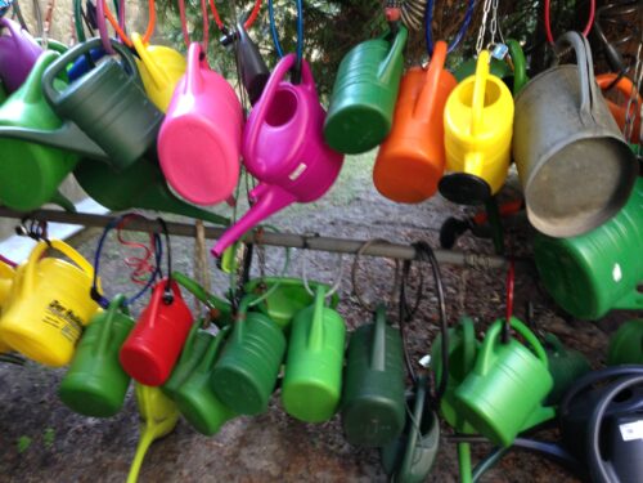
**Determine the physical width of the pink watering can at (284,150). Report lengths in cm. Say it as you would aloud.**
Twenty-two centimetres

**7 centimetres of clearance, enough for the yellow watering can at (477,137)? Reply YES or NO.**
NO

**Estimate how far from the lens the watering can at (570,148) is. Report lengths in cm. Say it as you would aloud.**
One hundred thirty centimetres

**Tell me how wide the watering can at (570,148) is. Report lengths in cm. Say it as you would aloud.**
Twenty-two centimetres

